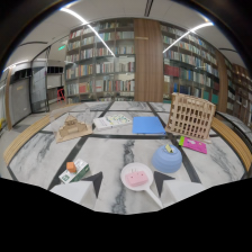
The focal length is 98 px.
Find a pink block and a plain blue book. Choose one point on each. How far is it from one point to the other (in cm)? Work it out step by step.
Pink block: pixel (135, 179), depth ≈ 29.2 cm
Plain blue book: pixel (148, 125), depth ≈ 76.4 cm
Gap in the image plane ≈ 23.8 cm
Depth gap = 76.4 - 29.2 = 47.2 cm
Total distance = √(gap in the image plane² + depth gap²) = √(23.8² + 47.2²) = 52.9 cm
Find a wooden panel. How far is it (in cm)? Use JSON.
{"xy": [148, 58], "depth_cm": 189.0}
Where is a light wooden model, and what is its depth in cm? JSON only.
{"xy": [73, 128], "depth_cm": 63.2}
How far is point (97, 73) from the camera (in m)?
2.148
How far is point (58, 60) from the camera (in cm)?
396.0
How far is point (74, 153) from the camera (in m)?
0.453
